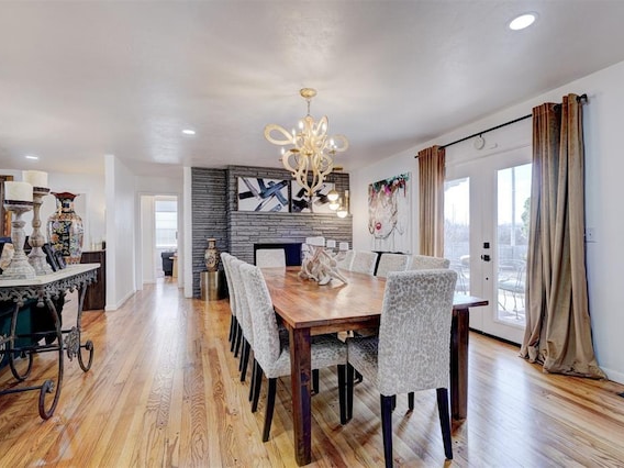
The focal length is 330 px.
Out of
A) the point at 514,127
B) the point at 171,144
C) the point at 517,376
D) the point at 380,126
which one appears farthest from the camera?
the point at 171,144

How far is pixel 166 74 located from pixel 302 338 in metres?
2.28

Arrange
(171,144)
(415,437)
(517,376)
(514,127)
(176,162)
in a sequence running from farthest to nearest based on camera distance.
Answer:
(176,162) > (171,144) > (514,127) > (517,376) > (415,437)

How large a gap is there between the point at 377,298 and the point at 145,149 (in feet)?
14.3

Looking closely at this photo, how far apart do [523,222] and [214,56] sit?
3147mm

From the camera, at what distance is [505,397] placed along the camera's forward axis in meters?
2.26

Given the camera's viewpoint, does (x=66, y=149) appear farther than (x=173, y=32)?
Yes

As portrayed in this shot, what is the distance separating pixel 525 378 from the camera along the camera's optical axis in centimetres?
254

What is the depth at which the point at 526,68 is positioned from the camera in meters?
2.46

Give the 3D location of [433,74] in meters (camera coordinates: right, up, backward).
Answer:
(0.97, 1.27, -2.57)

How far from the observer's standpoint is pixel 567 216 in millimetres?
2653

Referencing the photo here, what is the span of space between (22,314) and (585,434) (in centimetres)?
448

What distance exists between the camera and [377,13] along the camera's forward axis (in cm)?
186

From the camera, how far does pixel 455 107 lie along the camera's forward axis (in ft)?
10.7

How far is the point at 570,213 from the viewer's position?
2599 millimetres

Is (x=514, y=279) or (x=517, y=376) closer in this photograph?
(x=517, y=376)

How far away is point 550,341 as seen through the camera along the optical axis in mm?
2677

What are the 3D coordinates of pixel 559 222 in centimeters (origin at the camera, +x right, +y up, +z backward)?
(208, 10, -265)

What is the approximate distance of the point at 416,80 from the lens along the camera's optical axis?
2683mm

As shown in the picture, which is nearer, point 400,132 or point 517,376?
point 517,376

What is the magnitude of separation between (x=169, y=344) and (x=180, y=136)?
253 centimetres

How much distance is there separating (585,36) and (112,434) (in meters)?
3.86

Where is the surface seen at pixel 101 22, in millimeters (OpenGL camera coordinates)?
(-1235, 1247, -2000)
